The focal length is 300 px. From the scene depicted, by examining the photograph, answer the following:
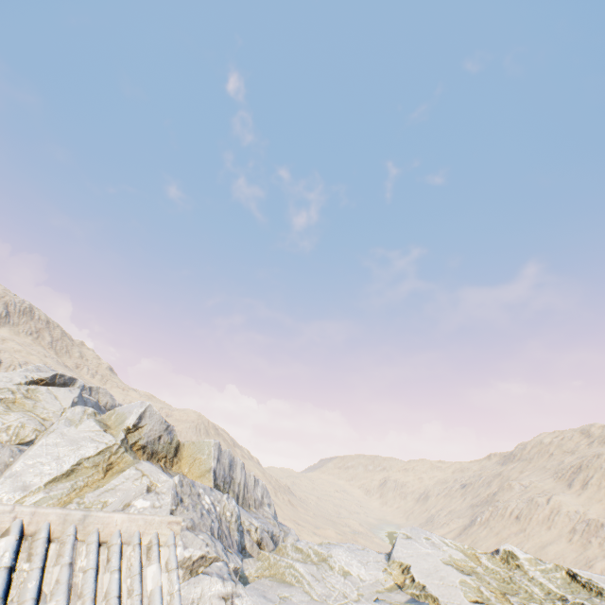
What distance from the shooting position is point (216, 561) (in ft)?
40.9

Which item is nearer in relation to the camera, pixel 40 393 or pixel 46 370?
pixel 40 393

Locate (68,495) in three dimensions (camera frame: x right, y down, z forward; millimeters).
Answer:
(-13197, 10904, 17062)

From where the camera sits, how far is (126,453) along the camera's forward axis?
66.0 feet

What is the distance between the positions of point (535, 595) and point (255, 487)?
2335cm

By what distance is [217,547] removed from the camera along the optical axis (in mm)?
13031

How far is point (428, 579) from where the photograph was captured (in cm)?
1334

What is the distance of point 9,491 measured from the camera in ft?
53.1

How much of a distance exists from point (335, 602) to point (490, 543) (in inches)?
2479

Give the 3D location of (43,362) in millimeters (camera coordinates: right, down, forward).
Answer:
(-52830, 12266, 61812)

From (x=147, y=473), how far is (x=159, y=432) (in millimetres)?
5018

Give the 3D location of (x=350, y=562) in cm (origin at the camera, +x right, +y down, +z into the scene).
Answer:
(243, 1325, 1539)

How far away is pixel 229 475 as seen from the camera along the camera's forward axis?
2497cm

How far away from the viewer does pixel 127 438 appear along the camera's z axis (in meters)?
20.9

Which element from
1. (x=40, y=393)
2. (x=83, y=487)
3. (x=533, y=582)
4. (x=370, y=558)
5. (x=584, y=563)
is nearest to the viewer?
(x=533, y=582)

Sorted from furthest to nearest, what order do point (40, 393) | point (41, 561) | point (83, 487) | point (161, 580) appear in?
point (40, 393)
point (83, 487)
point (161, 580)
point (41, 561)

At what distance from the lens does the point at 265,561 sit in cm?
1819

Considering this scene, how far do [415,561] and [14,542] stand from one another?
727 inches

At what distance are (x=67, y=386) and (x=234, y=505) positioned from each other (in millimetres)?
24304

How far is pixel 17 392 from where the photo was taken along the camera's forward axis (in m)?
25.0

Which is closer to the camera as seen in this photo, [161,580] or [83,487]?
[161,580]

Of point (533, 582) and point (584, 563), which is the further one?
point (584, 563)

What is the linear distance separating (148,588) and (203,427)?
7758 centimetres
